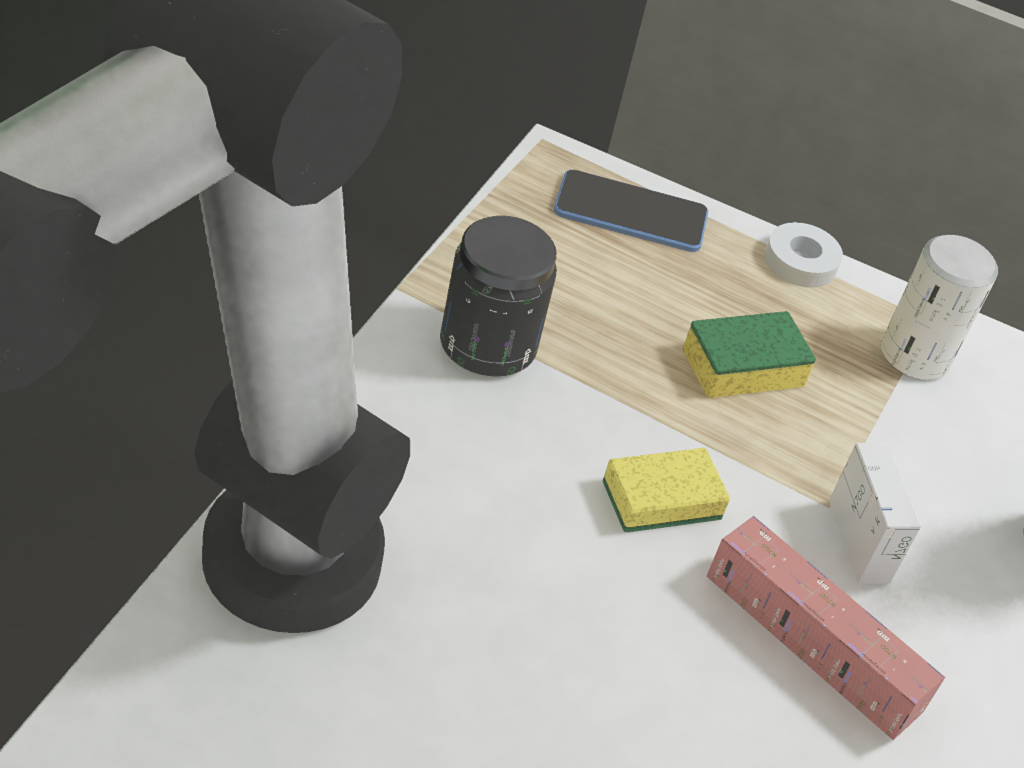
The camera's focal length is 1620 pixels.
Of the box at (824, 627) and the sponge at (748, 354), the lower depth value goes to the box.
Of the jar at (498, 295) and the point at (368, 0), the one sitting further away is the point at (368, 0).
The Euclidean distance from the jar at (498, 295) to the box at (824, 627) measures 36 cm.
